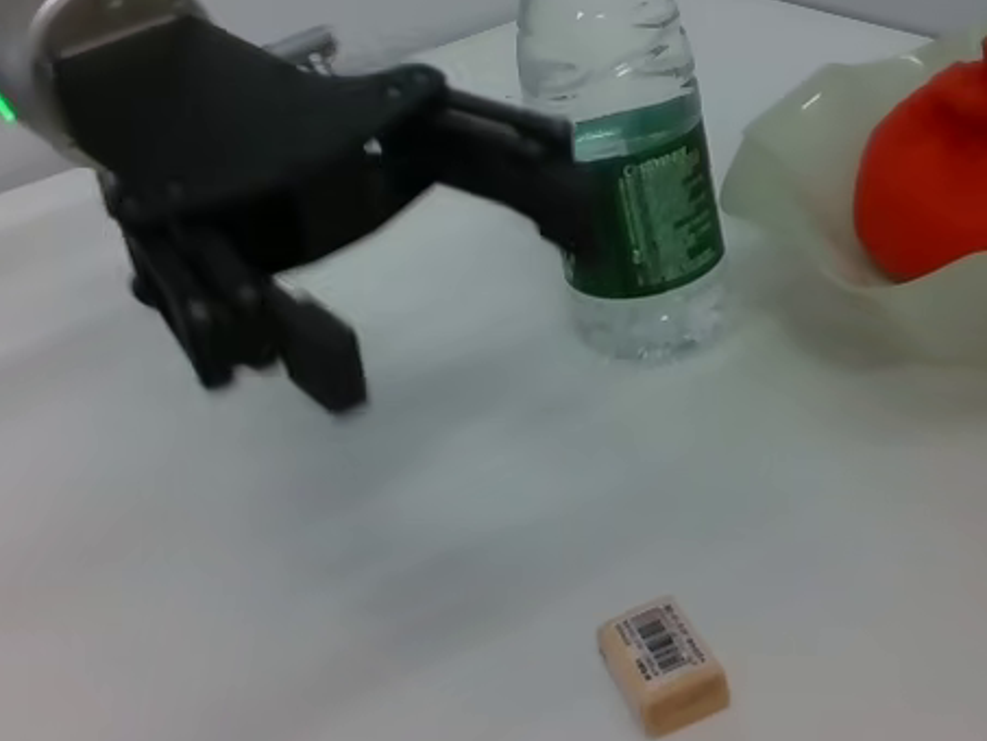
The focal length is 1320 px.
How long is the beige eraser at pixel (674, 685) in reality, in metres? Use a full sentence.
The span of the beige eraser at pixel (674, 685) along its longest direction is 0.033m.
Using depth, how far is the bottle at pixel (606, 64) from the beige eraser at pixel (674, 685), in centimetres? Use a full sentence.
The estimated distance from the beige eraser at pixel (674, 685) to the bottle at pixel (606, 64) is 19.7cm.
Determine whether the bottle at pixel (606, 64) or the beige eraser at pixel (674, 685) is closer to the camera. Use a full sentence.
The bottle at pixel (606, 64) and the beige eraser at pixel (674, 685) differ in depth, and the closer of them is the beige eraser.
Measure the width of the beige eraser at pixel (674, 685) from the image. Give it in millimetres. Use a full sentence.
The true width of the beige eraser at pixel (674, 685) is 23mm.
